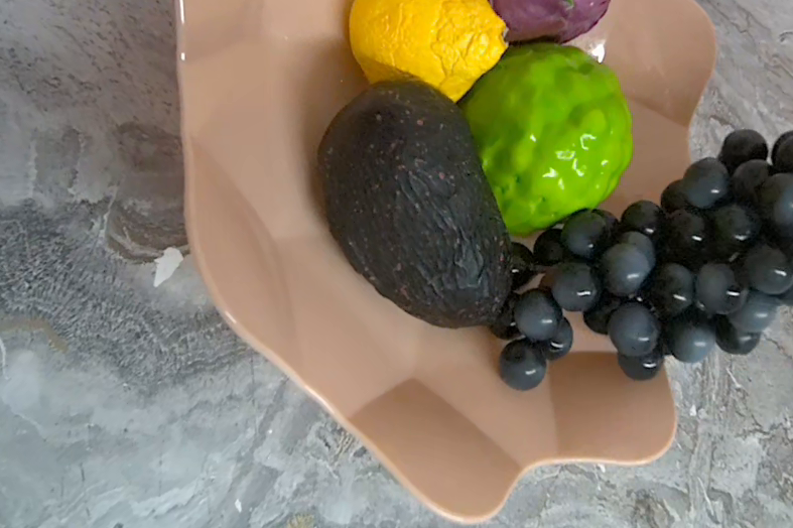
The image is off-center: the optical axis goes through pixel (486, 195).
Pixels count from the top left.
<question>Give three numbers, x, y, z, in cm: the position of the yellow ball relative to the camera, with axes x right, y down, z forward.</question>
<answer>-1.6, -6.3, 24.1</answer>
<question>Estimate where the avocado is relative to the camera in 3D, returning x, y, z in cm with axes x right, y down, z forward.</question>
<answer>-1.7, 0.4, 22.0</answer>
